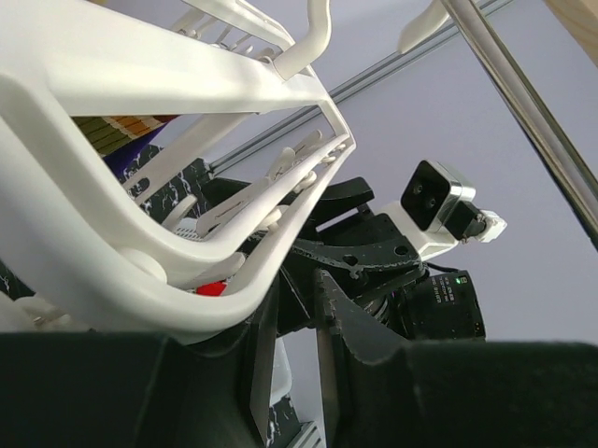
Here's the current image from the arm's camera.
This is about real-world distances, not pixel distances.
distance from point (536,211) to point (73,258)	85 cm
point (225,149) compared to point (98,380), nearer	Point (98,380)
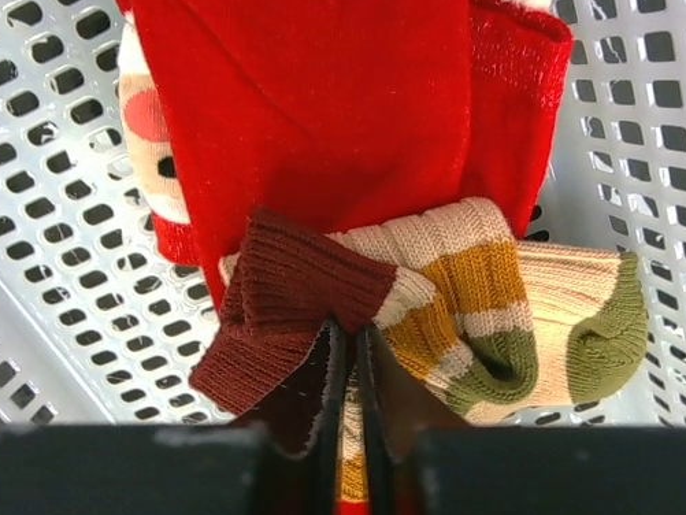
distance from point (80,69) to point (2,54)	2 cm
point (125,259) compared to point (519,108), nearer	Point (519,108)
